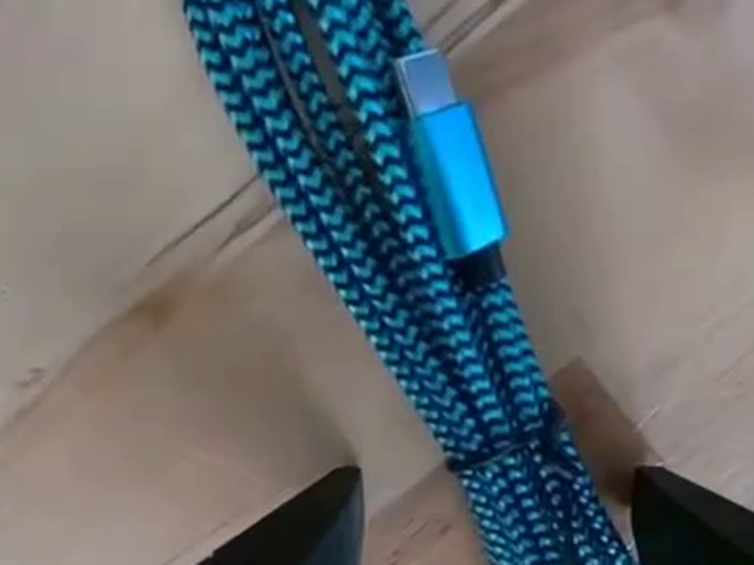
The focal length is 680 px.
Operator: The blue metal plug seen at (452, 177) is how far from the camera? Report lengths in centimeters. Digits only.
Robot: 8.3
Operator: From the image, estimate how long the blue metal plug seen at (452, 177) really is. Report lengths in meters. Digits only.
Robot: 0.025
